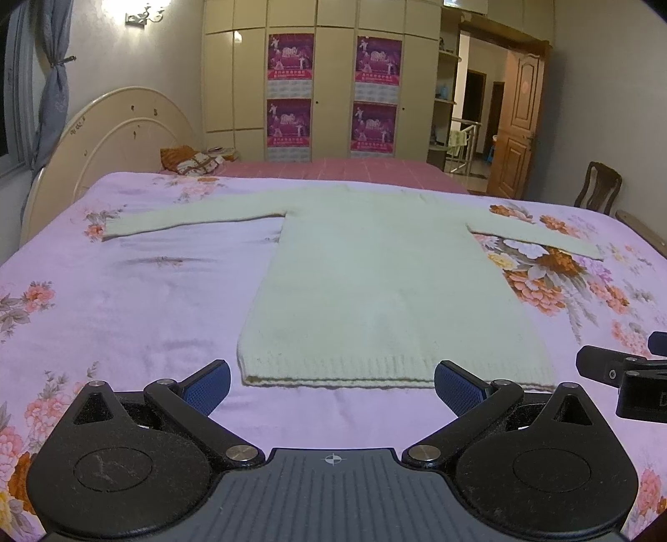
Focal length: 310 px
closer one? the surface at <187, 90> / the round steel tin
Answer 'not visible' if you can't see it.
not visible
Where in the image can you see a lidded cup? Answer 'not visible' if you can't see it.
not visible
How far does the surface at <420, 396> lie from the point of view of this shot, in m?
0.28 m
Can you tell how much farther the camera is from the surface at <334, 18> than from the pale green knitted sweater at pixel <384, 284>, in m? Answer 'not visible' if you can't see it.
1.50 m
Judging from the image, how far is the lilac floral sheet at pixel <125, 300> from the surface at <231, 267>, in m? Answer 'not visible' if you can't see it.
0.16 m
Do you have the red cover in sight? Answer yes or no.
yes
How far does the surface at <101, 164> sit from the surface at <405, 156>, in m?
2.46 m
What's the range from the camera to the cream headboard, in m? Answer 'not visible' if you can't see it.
1.25 m
